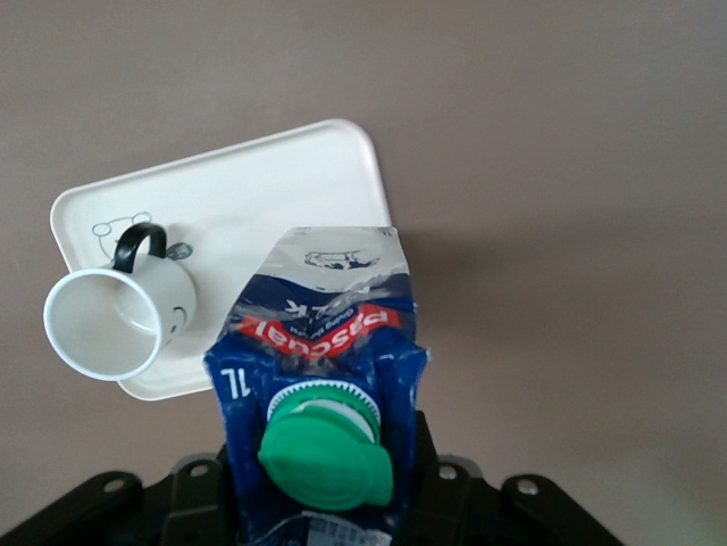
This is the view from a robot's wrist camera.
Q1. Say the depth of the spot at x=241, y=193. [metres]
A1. Roughly 0.406 metres.

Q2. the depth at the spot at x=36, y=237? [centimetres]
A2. Roughly 42.1 centimetres.

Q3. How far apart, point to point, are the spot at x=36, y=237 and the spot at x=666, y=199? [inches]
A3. Roughly 23.4 inches.

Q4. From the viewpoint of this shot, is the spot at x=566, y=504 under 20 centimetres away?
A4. Yes.

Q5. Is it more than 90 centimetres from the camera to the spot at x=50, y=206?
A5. No.

